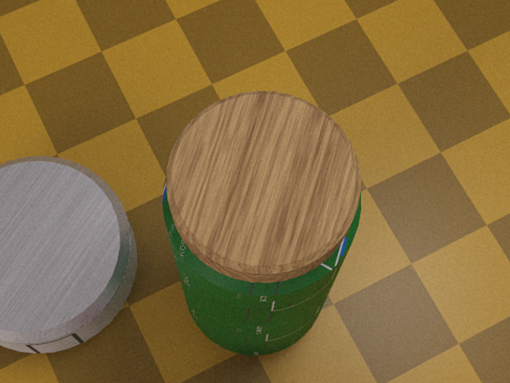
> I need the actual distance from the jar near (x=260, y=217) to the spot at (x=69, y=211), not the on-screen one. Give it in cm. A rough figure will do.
14cm.
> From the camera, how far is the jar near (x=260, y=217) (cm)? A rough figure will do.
25cm.
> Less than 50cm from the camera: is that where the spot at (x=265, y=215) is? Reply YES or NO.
YES.
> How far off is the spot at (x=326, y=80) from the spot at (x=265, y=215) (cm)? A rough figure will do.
19cm.
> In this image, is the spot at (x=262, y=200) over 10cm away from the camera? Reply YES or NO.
YES.
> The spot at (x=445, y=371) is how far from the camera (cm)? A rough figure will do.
38cm.
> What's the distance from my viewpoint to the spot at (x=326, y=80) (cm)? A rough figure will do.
43cm.
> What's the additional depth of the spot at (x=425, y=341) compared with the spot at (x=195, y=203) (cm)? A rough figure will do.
14cm.
